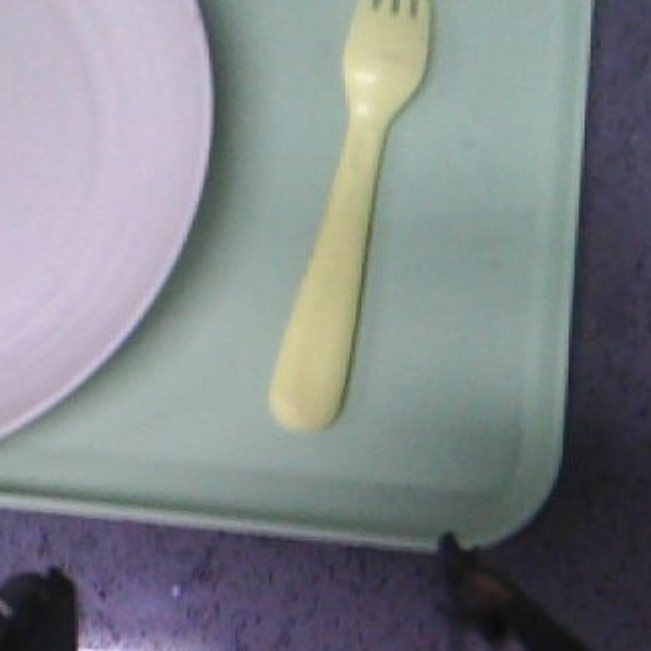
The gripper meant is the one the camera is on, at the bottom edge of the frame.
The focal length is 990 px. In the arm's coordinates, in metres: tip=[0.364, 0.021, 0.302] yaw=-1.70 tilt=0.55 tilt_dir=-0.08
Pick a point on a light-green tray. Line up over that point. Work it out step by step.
Light-green tray: at (445, 443)
Where the gripper would land: (271, 590)
Gap right in the picture ≈ 0.054 m
Gap up in the picture ≈ 0.042 m
Picture right, in the arm's axes = (cos(yaw), sin(yaw)) = (cos(-1.70), sin(-1.70)) = (-0.129, -0.992)
Picture up, in the arm's axes = (-sin(yaw), cos(yaw)) = (0.992, -0.129)
Move = gap right * picture right + gap up * picture up = 0.054 * (-0.129, -0.992) + 0.042 * (0.992, -0.129) = (0.035, -0.059) m
Goal = tip + move = (0.364, 0.021) + (0.035, -0.059) = (0.399, -0.038) m
Distance to move = sqrt(0.035^2 + (-0.059)^2) = 0.069 m
Lined up already (within 0.02 m)? 0.069 >= 0.02, so no
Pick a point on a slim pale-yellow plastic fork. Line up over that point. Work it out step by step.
Slim pale-yellow plastic fork: at (386, 49)
Where the gripper would land: (271, 590)
Gap right in the picture ≈ 0.041 m
Gap up in the picture ≈ 0.166 m
Picture right, in the arm's axes = (cos(yaw), sin(yaw)) = (cos(-1.70), sin(-1.70)) = (-0.129, -0.992)
Picture up, in the arm's axes = (-sin(yaw), cos(yaw)) = (0.992, -0.129)
Move = gap right * picture right + gap up * picture up = 0.041 * (-0.129, -0.992) + 0.166 * (0.992, -0.129) = (0.159, -0.062) m
Goal = tip + move = (0.364, 0.021) + (0.159, -0.062) = (0.523, -0.041) m
Distance to move = sqrt(0.159^2 + (-0.062)^2) = 0.171 m
Lined up already (within 0.02 m)? 0.171 >= 0.02, so no
